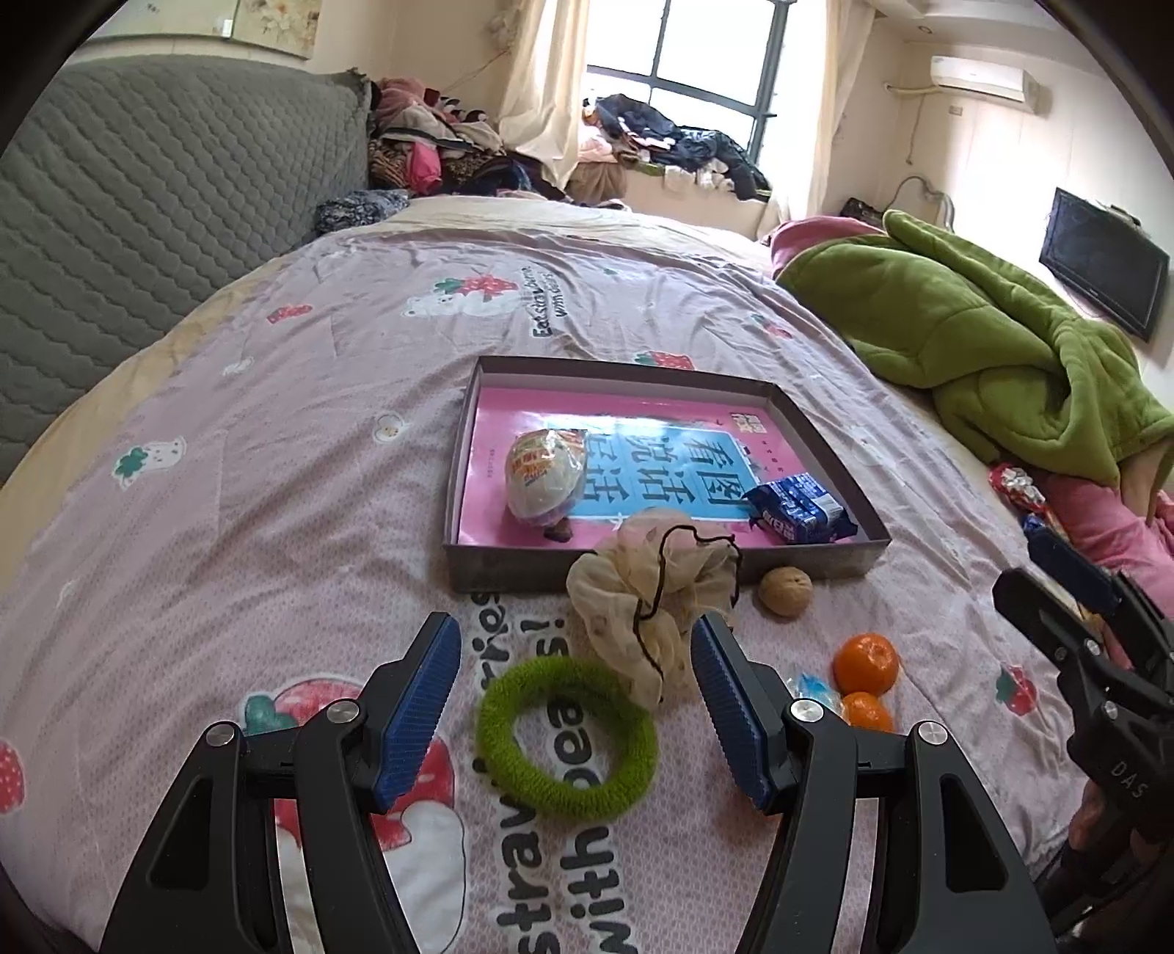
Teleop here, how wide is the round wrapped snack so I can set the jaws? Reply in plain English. About 1.8 inches.
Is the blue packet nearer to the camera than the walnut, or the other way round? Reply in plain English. Closer: the walnut
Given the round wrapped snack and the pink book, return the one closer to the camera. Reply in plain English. The round wrapped snack is closest.
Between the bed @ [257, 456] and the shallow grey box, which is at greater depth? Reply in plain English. The bed is further.
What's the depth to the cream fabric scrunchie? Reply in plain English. Roughly 7.4 inches.
